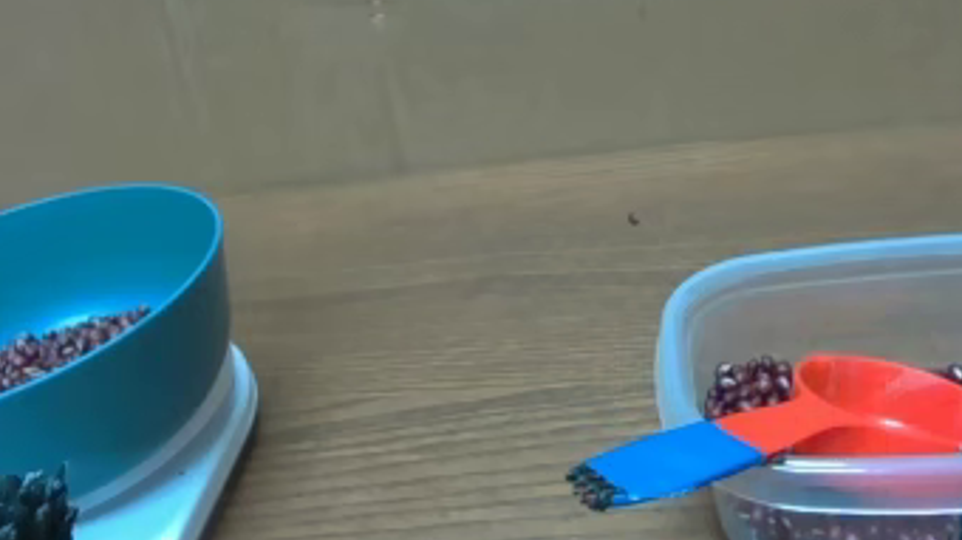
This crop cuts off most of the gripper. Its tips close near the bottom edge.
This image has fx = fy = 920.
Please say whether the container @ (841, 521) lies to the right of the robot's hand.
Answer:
yes
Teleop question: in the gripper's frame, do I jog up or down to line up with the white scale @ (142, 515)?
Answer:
down
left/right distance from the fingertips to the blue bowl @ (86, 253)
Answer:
202 millimetres left
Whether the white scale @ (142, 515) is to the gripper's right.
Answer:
no
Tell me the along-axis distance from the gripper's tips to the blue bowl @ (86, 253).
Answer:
approx. 302 millimetres
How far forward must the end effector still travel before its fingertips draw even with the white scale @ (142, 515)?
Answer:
approx. 186 millimetres
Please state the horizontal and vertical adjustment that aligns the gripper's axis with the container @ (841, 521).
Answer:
91 millimetres right, 120 millimetres down
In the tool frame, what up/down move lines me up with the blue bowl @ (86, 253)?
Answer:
133 millimetres down
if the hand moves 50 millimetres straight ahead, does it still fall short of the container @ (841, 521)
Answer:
yes
